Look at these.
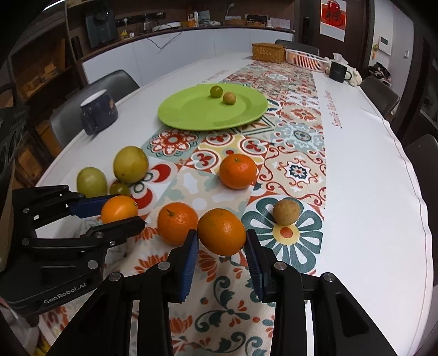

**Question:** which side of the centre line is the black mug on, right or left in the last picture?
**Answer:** left

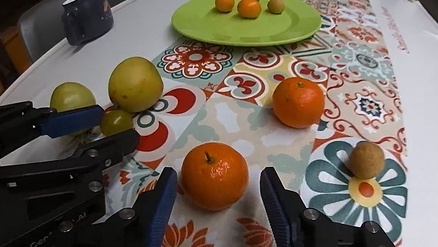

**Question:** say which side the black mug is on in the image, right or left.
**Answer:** left

